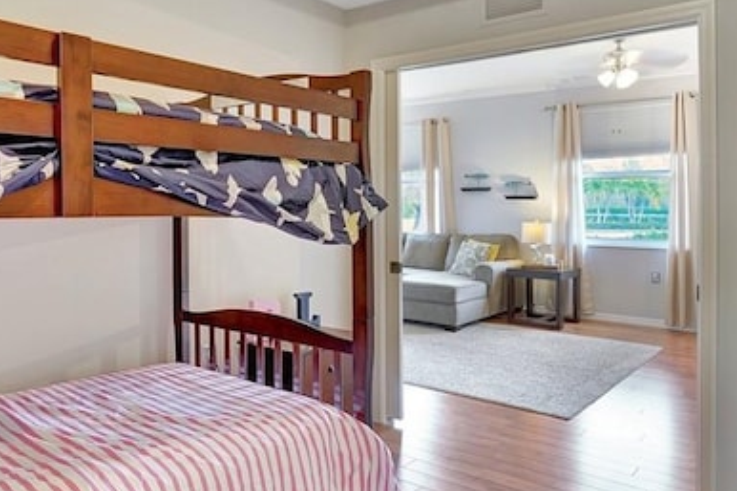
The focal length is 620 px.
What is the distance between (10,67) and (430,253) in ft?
18.1

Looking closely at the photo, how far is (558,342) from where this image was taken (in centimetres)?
563

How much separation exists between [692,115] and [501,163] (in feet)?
6.56

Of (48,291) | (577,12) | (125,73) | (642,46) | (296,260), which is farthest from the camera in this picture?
(642,46)

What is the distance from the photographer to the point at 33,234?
7.65 feet

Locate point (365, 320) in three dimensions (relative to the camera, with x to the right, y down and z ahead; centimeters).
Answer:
(-1, 27, 220)

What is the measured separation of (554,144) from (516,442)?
14.3ft

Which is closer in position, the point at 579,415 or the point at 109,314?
the point at 109,314

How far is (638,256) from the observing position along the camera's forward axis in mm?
6575

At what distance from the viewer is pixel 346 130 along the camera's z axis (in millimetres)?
3357

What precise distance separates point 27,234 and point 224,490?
1.33 m

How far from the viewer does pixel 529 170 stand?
7097 mm

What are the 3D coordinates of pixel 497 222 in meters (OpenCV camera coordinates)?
(1.52, -0.26, 7.38)

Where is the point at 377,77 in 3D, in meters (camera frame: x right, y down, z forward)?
(0.05, -0.97, 3.61)

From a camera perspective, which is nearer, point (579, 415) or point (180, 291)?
point (180, 291)

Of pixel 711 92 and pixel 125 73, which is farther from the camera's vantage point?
pixel 711 92

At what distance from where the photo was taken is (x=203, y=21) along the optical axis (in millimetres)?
2937

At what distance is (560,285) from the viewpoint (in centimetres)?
628

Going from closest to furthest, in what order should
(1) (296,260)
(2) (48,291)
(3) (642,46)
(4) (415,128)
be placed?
(2) (48,291) < (1) (296,260) < (3) (642,46) < (4) (415,128)

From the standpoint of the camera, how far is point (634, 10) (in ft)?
9.09

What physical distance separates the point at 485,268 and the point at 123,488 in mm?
5496

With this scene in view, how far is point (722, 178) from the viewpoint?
255 centimetres

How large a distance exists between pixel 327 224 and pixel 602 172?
5542 mm
